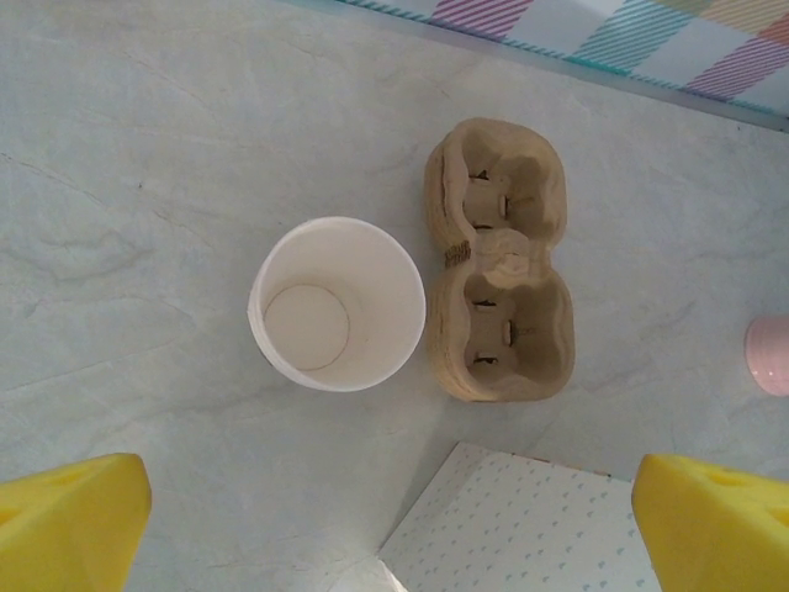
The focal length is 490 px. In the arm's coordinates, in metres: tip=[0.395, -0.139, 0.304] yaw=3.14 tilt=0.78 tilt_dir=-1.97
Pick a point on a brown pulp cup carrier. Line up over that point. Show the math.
Brown pulp cup carrier: pixel (499, 307)
Where the gripper would land: (248, 438)
Error right in the image ≈ 0.189 m
Error up in the image ≈ 0.100 m
Image right, in the arm's axes = (cos(yaw), sin(yaw)) = (cos(3.14), sin(3.14)) = (-1.000, 0.002)
Image up, in the arm's axes = (-sin(yaw), cos(yaw)) = (-0.002, -1.000)
Move = error right × image right + error up × image up = 0.189 × (-1.000, 0.002) + 0.100 × (-0.002, -1.000) = (-0.189, -0.100) m
New position = tip + move = (0.395, -0.139) + (-0.189, -0.100) = (0.206, -0.239) m
Length of the move = √((-0.189)² + (-0.100)²) = 0.214 m
Lined up already (within 0.02 m)? 0.214 ≥ 0.02, so no
